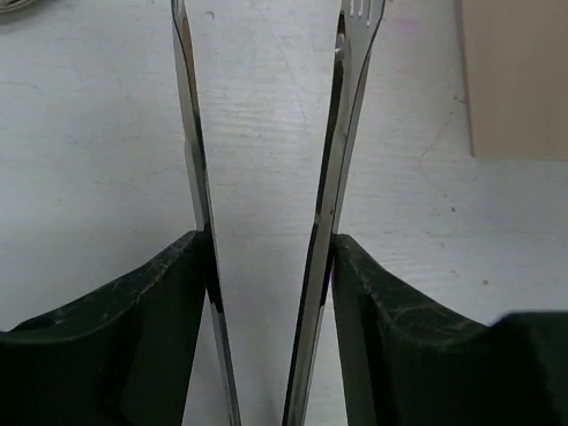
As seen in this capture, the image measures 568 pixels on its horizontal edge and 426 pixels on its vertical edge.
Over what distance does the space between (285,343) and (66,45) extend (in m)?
0.159

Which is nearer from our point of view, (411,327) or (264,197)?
(411,327)

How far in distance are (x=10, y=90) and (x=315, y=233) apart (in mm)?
142

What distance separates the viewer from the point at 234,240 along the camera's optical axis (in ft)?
0.654

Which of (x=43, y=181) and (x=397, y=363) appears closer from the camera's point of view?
(x=397, y=363)

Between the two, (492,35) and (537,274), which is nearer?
(492,35)

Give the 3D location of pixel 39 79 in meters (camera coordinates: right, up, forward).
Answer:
(-0.101, 0.056, 0.185)

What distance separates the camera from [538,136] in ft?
0.557

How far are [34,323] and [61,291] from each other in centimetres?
12.6

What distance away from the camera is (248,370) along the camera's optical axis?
20.4 cm

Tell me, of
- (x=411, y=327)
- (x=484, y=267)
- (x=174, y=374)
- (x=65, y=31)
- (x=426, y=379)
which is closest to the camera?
(x=426, y=379)

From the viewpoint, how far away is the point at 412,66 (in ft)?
0.672

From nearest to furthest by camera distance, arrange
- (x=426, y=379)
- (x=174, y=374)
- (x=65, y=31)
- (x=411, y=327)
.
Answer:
(x=426, y=379) → (x=411, y=327) → (x=174, y=374) → (x=65, y=31)

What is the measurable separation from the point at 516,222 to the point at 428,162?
5.3cm

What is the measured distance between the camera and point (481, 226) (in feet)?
0.703

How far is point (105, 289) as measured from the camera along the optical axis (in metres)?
0.097

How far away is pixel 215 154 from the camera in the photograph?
0.643ft

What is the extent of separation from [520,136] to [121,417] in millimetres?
172

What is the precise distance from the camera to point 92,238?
192 millimetres

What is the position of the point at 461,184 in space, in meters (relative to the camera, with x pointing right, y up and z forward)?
(0.083, 0.014, 0.211)

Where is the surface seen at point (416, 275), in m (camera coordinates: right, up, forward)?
(0.061, -0.029, 0.211)

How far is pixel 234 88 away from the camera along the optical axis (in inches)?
7.68
